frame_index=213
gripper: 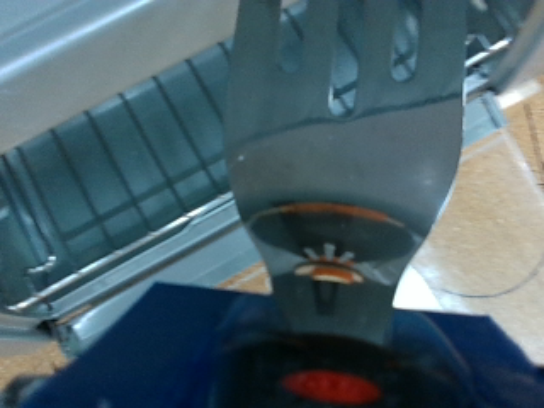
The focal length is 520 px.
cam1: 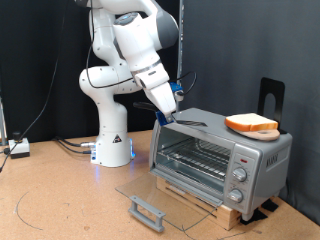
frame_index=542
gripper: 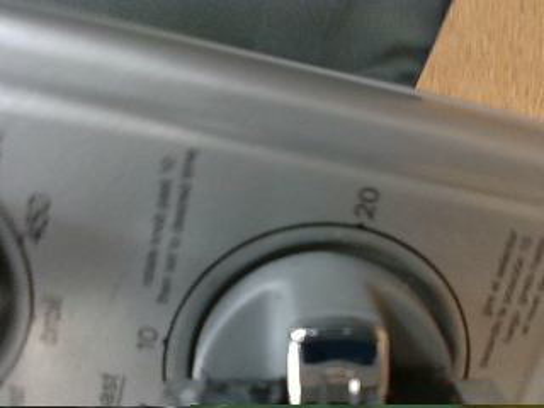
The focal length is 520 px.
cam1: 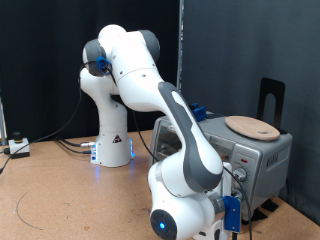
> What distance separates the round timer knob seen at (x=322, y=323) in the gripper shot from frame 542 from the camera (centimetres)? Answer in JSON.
{"value_cm": 6.1}
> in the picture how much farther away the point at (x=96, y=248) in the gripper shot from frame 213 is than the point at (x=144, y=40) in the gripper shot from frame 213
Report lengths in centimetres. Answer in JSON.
{"value_cm": 9.5}
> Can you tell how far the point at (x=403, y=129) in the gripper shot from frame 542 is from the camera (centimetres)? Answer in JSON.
{"value_cm": 6.7}
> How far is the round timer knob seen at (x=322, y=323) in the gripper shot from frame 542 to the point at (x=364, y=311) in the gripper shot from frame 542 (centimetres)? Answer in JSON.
{"value_cm": 0.6}
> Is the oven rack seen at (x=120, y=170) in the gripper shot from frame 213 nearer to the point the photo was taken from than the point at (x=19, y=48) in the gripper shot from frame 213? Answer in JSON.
{"value": false}
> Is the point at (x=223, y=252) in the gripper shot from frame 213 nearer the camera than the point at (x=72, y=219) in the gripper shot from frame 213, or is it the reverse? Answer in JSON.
{"value": "point at (x=72, y=219) in the gripper shot from frame 213"}
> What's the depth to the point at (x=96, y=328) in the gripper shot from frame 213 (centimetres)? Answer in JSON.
{"value_cm": 28.8}
